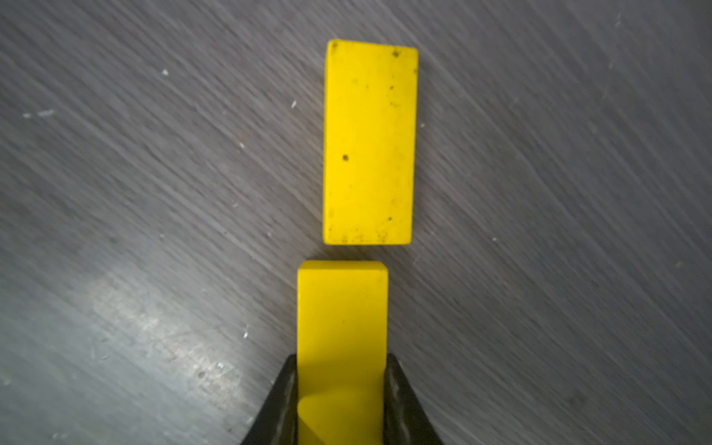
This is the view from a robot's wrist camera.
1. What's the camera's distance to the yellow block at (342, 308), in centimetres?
8.1 cm, roughly.
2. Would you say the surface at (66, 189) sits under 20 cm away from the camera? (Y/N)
Y
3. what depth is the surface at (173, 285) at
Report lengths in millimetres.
It's 89 mm away.
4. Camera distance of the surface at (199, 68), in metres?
About 0.087 m.
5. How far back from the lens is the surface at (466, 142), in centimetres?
Roughly 9.9 cm from the viewpoint.
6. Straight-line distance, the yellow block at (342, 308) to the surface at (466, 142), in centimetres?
Best guess: 7.7 cm.
